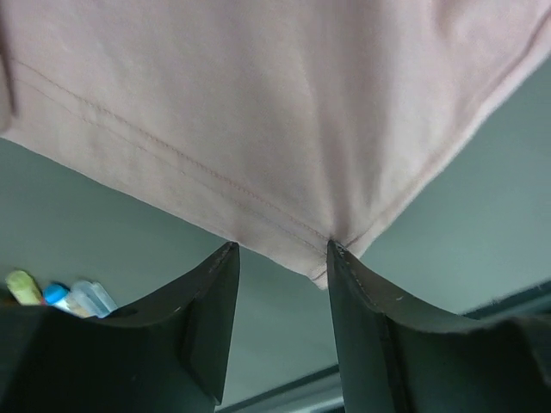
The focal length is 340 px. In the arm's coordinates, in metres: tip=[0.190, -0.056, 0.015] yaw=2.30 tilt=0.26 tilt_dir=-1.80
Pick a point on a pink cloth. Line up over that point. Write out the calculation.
Pink cloth: pixel (284, 125)
Where the gripper would land: (283, 244)
Gap right in the picture ≈ 0.001 m
Gap up in the picture ≈ 0.057 m
Picture right, in the arm's axes = (cos(yaw), sin(yaw)) = (cos(2.30), sin(2.30)) = (-0.666, 0.746)
Picture up, in the arm's axes = (-sin(yaw), cos(yaw)) = (-0.746, -0.666)
Move = gap right × picture right + gap up × picture up = 0.001 × (-0.666, 0.746) + 0.057 × (-0.746, -0.666) = (-0.043, -0.037) m
Goal = tip + move = (0.190, -0.056) + (-0.043, -0.037) = (0.147, -0.093) m
Distance to move = √((-0.043)² + (-0.037)²) = 0.057 m
Lined up already (within 0.02 m)? 0.057 ≥ 0.02, so no
